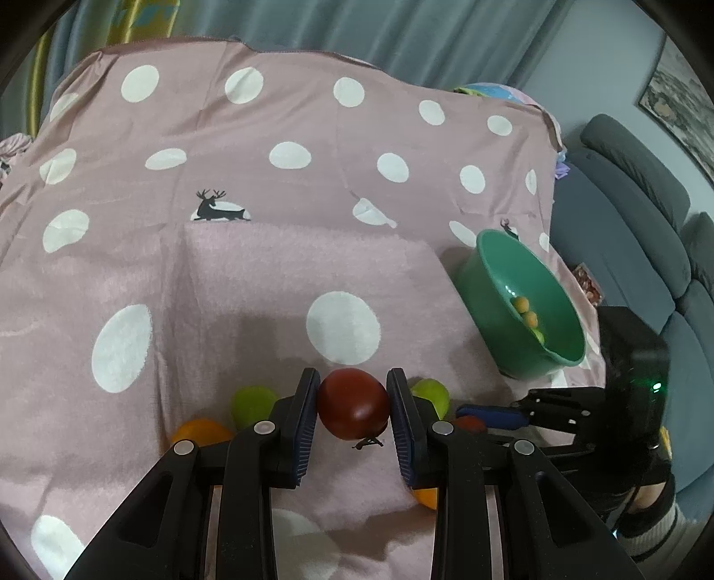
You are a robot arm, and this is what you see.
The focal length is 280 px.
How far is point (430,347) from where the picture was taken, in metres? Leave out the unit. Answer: 0.255
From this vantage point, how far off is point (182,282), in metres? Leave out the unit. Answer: 0.188
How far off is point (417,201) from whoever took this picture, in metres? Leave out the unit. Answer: 0.468
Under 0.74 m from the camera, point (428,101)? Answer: yep
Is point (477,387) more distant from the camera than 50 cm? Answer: nope
